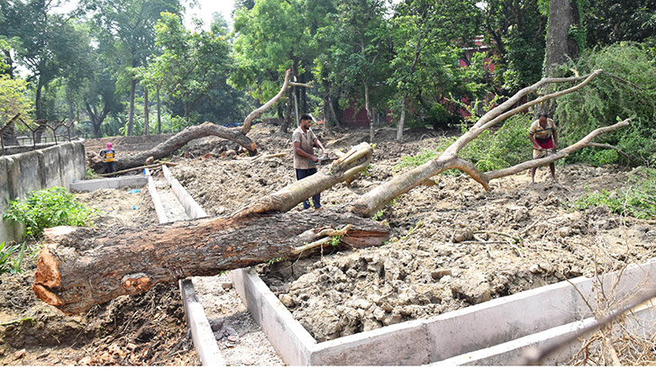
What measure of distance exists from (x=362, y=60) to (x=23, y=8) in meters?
25.7

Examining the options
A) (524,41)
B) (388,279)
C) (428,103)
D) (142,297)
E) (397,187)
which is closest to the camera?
(388,279)

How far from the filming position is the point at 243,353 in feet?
12.7

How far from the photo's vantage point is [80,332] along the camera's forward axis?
468 cm

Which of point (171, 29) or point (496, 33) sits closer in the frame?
point (496, 33)

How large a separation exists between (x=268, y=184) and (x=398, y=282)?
6148 millimetres

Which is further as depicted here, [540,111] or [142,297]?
[540,111]

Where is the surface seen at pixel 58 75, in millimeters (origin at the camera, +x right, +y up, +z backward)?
(-19299, 7829, -32125)

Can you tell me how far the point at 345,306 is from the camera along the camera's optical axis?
392cm

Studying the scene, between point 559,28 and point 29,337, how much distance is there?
13196 millimetres

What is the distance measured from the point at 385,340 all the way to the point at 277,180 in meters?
7.14

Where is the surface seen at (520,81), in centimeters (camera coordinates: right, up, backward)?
(691, 371, -1614)

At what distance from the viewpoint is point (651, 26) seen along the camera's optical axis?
13656 millimetres

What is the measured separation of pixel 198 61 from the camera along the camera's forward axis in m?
24.1

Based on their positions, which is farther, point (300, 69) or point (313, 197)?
point (300, 69)

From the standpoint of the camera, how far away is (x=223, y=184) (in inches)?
410

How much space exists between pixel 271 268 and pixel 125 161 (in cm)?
1229

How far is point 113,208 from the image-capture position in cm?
986

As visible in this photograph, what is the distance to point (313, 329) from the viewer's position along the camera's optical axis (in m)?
3.70

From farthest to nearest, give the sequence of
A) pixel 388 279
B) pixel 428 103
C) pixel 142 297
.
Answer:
pixel 428 103, pixel 142 297, pixel 388 279

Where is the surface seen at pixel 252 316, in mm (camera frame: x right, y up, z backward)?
(-763, -1338, -4555)

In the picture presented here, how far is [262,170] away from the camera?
12.1 metres

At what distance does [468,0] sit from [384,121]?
12.8 m
